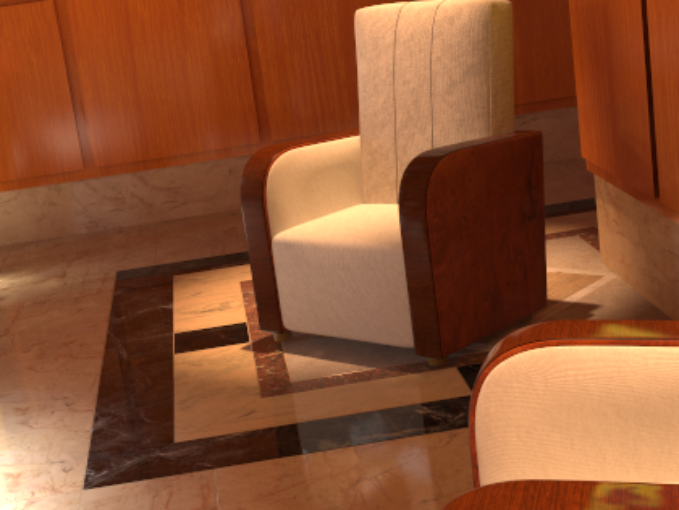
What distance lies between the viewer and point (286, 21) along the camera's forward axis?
640 cm

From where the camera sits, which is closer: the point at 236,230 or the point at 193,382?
the point at 193,382

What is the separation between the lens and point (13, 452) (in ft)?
12.5

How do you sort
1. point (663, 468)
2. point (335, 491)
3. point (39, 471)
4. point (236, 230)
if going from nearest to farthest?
point (663, 468) → point (335, 491) → point (39, 471) → point (236, 230)

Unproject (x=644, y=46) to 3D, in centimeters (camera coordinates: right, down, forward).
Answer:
(86, -59, 410)

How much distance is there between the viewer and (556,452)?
7.43 ft

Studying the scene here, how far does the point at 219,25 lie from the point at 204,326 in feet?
6.65

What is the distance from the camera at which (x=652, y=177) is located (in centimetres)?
407

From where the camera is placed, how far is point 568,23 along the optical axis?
21.5ft

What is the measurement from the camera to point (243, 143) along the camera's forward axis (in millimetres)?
6497

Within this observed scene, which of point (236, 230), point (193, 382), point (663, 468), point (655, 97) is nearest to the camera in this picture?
point (663, 468)

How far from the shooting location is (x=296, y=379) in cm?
410

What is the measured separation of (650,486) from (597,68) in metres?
2.93

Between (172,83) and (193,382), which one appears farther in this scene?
(172,83)

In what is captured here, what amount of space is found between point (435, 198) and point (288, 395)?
681mm

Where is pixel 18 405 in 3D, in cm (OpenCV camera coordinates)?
(-95, 44, 420)

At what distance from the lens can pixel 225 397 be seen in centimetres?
403

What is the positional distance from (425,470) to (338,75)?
11.2ft

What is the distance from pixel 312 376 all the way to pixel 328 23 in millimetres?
2687

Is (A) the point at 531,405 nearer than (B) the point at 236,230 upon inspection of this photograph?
Yes

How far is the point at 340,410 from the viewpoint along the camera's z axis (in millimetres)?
3807

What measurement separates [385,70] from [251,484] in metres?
1.57

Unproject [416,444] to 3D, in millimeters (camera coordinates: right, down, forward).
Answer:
(188, 465, 3501)
